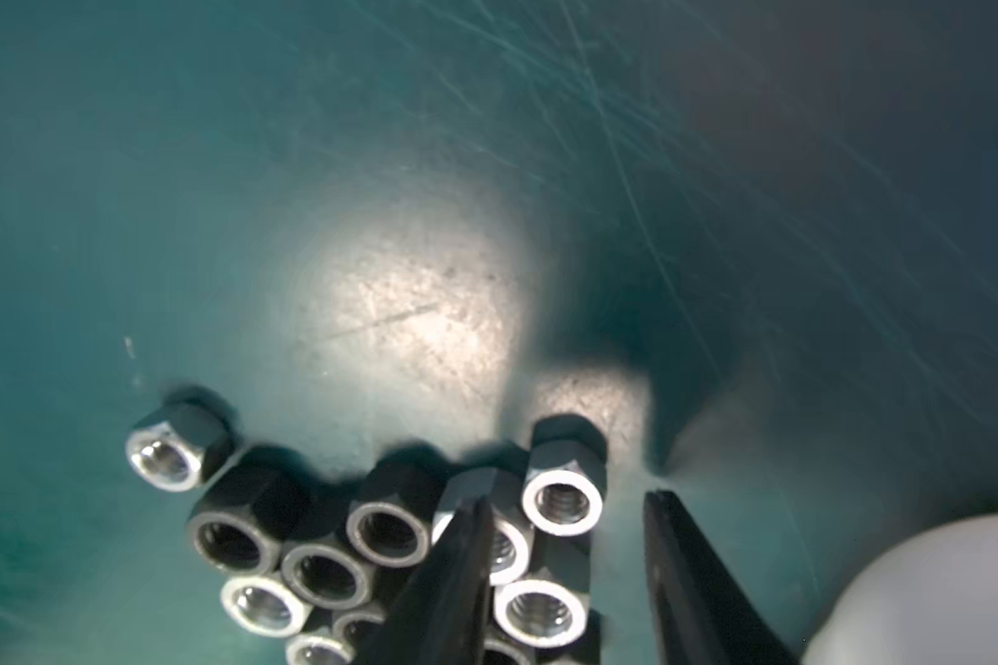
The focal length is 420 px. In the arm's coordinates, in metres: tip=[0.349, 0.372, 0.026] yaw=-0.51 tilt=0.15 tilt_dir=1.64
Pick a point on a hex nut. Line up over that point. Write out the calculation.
Hex nut: pixel (180, 443)
Spot straight below the gripper: (560, 527)
Error right in the picture ≈ -0.094 m
Error up in the picture ≈ 0.013 m
Picture right, in the arm's axes = (cos(yaw), sin(yaw)) = (cos(-0.51), sin(-0.51)) = (0.873, -0.488)
Picture up, in the arm's axes = (-sin(yaw), cos(yaw)) = (0.488, 0.873)
Move = error right × picture right + error up × picture up = -0.094 × (0.873, -0.488) + 0.013 × (0.488, 0.873) = (-0.076, 0.057) m
New position = tip + move = (0.349, 0.372) + (-0.076, 0.057) = (0.273, 0.429) m
Distance to move = √((-0.076)² + 0.057²) = 0.095 m
Lined up before the move (within 0.02 m)? 0.095 ≥ 0.02, so no
